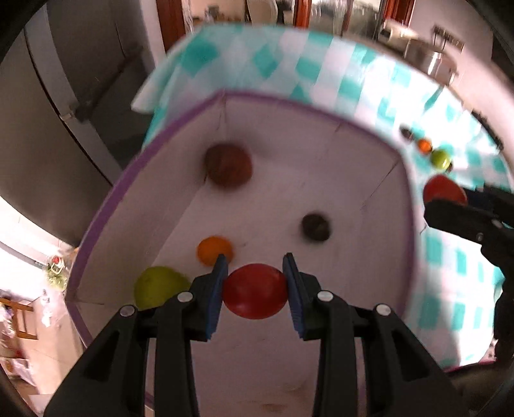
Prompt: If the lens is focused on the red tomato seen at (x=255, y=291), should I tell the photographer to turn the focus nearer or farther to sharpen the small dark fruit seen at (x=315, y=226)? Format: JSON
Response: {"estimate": "farther"}

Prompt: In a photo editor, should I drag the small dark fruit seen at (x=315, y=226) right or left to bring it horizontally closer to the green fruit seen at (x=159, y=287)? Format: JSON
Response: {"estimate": "left"}

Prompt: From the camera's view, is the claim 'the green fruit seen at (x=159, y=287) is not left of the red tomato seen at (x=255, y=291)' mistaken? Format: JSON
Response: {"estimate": "yes"}

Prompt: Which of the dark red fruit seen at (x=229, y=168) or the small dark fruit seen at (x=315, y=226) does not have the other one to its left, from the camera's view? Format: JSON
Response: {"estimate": "the dark red fruit"}

